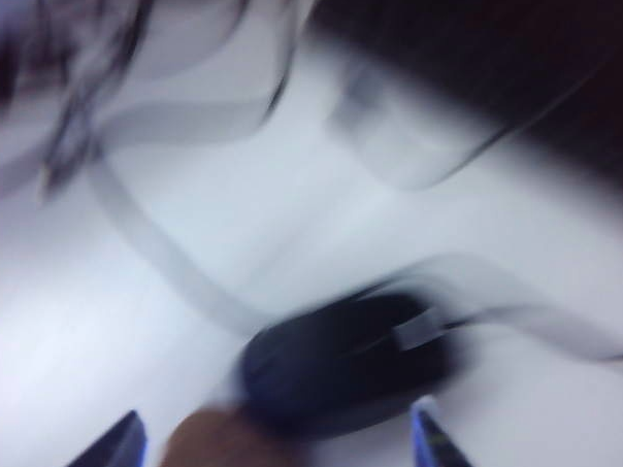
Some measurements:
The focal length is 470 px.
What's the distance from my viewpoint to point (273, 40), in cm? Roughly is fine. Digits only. 36
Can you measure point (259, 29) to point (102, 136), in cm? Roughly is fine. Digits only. 14
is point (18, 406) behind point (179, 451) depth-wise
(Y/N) Y.
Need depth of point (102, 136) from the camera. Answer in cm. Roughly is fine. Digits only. 35
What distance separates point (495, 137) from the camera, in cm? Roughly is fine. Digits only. 29
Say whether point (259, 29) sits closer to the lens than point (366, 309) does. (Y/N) N.
